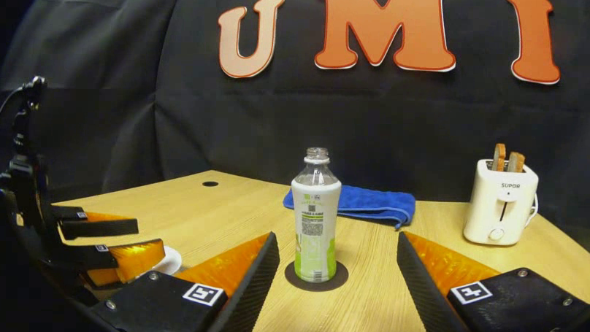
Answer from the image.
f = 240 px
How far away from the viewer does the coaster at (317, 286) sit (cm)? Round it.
28 centimetres

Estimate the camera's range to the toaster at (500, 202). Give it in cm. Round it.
25 centimetres

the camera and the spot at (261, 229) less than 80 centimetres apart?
yes

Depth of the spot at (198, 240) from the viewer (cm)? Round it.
39 centimetres

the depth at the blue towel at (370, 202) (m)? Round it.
0.48 metres

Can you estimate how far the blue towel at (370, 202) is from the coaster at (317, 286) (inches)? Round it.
10 inches

